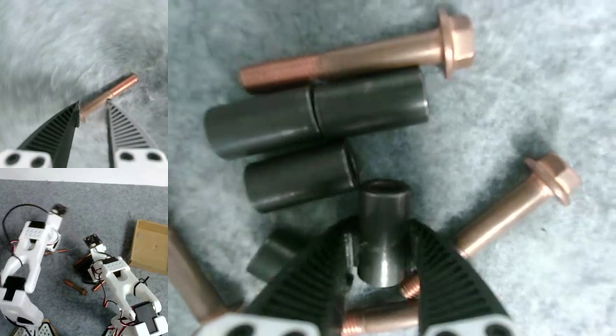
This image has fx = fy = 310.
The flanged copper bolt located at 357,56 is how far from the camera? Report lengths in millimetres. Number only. 94
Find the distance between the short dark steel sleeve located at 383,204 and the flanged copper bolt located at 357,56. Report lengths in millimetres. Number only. 45
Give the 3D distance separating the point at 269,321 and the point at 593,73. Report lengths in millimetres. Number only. 117
